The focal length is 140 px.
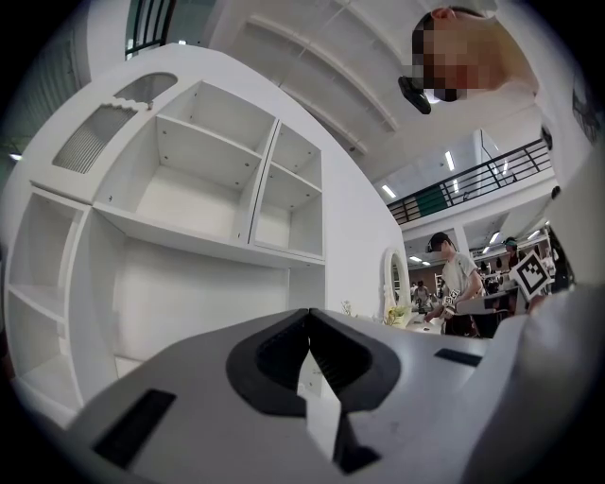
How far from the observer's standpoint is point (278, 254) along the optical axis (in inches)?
15.68

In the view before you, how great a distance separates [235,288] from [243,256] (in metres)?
0.192

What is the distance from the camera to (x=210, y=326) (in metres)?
0.431

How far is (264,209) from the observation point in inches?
26.75

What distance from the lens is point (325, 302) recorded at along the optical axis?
0.475 metres

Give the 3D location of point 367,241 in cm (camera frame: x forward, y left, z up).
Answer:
(124.3, -57.2, -0.7)

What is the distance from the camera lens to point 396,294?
1.451 meters

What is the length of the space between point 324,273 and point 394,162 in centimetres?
476.1

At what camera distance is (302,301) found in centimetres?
56.6

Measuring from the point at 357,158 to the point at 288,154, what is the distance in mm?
5025

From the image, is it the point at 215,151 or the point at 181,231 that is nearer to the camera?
the point at 181,231

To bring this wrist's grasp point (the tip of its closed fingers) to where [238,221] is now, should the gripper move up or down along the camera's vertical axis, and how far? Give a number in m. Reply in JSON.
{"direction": "up", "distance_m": 0.119}

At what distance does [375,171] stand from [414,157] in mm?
1267

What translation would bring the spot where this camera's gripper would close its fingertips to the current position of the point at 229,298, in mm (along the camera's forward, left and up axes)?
(397, 308, -176)

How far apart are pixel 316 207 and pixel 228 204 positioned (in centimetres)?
38.4

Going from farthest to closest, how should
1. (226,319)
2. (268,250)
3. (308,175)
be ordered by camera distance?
1. (308,175)
2. (226,319)
3. (268,250)

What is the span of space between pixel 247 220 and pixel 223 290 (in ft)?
1.083

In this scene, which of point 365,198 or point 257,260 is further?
point 365,198

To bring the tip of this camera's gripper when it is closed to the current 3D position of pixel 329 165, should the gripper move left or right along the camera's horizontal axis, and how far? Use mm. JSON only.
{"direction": "right", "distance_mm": 213}

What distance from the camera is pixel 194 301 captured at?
0.424m

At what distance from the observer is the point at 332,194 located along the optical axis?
1.077 meters

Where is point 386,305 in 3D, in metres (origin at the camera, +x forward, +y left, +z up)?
(1.091, -0.714, -0.573)

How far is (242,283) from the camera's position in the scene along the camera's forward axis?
1.823 feet

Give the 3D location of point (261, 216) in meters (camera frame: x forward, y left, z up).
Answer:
(0.664, 0.209, 0.120)

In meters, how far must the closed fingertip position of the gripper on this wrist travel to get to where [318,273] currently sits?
0.433

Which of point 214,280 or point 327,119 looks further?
point 327,119

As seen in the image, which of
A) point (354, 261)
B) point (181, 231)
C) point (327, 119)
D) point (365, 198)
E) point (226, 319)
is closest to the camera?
point (181, 231)
